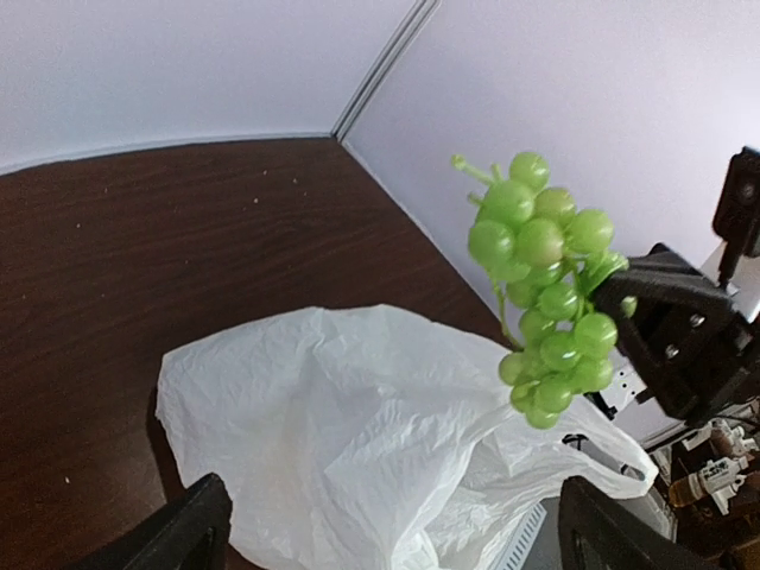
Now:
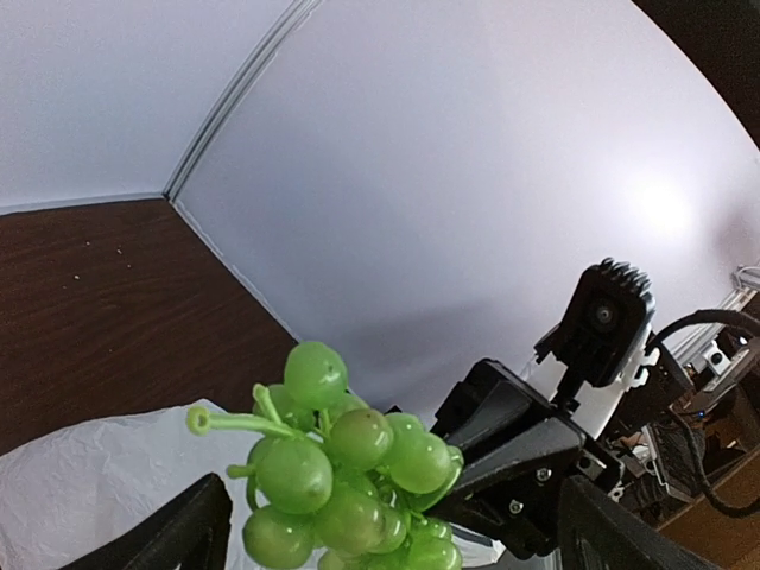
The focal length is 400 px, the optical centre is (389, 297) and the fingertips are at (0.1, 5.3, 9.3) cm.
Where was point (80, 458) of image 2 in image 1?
[290, 340]
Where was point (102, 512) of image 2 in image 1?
[306, 389]
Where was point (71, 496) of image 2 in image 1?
[275, 376]
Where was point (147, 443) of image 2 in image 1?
[362, 328]
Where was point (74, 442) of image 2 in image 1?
[285, 325]
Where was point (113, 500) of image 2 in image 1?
[323, 377]
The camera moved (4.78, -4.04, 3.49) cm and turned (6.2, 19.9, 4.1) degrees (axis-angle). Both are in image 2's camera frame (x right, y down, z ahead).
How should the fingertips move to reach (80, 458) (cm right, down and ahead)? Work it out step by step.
Match in image 1: (290, 340)
Lens distortion: too large to triangulate
Depth ≈ 18.9 cm
Right of the camera ≈ -19.9 cm
Down from the camera ≈ 10.4 cm
Offset = (right, down, depth) - fingertips = (-19.9, 10.4, 18.9) - (0.1, 5.3, 9.3) = (-20.0, 5.1, 9.6) cm
If I closed now, would that point be between the fingertips? no
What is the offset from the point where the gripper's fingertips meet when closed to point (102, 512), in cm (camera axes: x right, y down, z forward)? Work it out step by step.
Match in image 1: (306, 389)
Lens distortion: too large to triangulate
Depth ≈ 17.9 cm
Right of the camera ≈ -17.8 cm
Down from the camera ≈ 13.4 cm
Offset = (right, down, depth) - fingertips = (-17.8, 13.4, 17.9) - (0.1, 5.3, 9.3) = (-17.9, 8.1, 8.6) cm
If I closed now, would that point be between the fingertips? no
